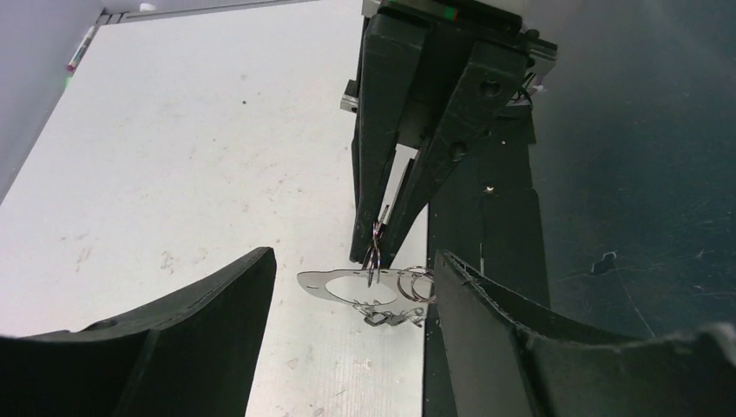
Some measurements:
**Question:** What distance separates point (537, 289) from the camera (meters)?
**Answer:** 0.410 m.

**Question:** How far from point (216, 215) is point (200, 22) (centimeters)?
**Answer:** 44.9 cm.

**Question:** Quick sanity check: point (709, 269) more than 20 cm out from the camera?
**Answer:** Yes.

